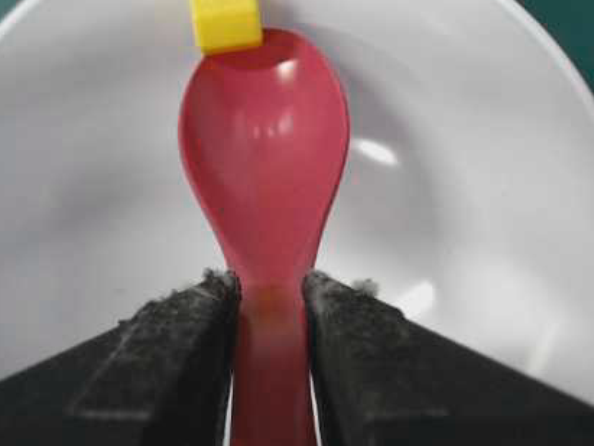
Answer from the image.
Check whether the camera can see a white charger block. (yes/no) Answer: No.
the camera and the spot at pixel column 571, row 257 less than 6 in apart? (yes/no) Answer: No.
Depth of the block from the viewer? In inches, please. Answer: 8.4 in.
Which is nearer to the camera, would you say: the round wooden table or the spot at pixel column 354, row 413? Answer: Not in view.
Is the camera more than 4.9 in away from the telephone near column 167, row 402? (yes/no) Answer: Not visible.
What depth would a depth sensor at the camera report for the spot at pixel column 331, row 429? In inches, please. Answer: 4.9 in.
